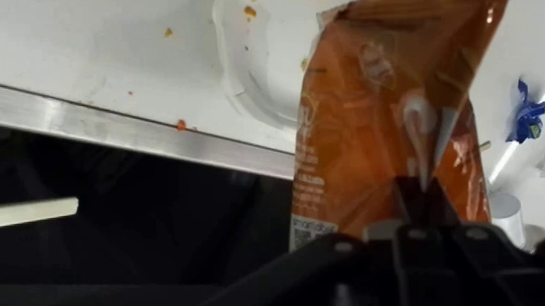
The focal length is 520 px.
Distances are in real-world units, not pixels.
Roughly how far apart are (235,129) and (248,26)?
61 millimetres

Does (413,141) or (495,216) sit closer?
(413,141)

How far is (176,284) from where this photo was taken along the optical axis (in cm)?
34.2

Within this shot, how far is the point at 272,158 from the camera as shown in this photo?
1.059ft

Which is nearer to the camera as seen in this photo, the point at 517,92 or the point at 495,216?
the point at 517,92

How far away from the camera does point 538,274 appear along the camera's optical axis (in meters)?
0.099

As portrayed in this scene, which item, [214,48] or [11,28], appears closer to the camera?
[11,28]

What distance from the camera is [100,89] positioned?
0.822 ft

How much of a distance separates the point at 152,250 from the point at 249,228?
64 mm

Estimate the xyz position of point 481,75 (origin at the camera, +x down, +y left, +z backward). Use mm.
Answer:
(-58, -156, -378)

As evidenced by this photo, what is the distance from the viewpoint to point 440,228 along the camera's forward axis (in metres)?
0.132

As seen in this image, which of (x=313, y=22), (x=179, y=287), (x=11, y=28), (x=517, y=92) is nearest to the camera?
(x=11, y=28)

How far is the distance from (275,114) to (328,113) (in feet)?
0.398

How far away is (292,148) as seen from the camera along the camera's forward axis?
326 millimetres

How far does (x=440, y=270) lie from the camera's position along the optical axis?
103mm

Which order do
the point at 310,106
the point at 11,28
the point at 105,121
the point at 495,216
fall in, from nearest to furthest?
the point at 310,106, the point at 11,28, the point at 105,121, the point at 495,216

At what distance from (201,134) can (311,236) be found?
0.131 metres

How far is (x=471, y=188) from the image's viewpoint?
165mm

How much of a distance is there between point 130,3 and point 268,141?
0.376 feet

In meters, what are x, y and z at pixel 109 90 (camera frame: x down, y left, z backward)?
(-0.029, 0.076, -0.253)

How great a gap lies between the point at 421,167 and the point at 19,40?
6.73 inches

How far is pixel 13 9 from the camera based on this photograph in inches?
8.54

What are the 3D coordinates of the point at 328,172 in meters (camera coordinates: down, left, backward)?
(0.006, -0.018, -0.171)
